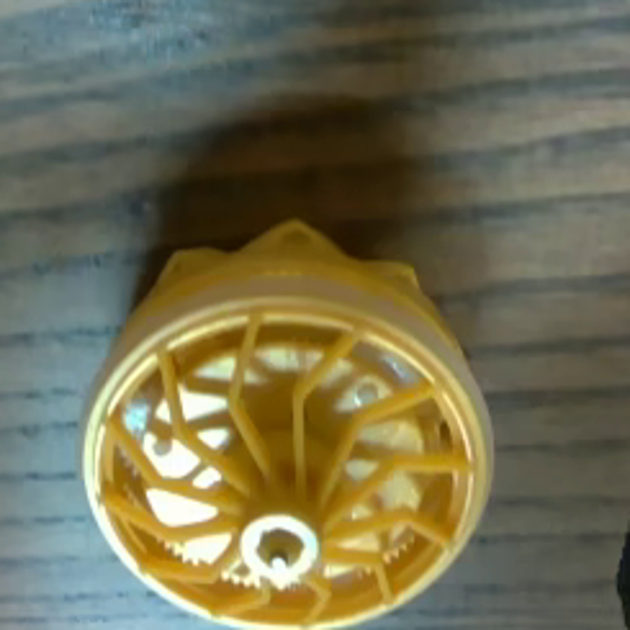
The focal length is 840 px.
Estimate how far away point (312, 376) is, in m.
0.097
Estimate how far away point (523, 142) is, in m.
0.111
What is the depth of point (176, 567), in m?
0.108
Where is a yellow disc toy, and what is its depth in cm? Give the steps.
Pixel: (289, 433)
Endpoints: (108, 362), (480, 512)
Span in pixels = sqrt((480 - 108)**2 + (512 - 362)**2) = 401 px
True span ~ 4.9 cm
Distance = focal length * true span / span in pixels = 840 * 4.9 / 401 = 10.3 cm
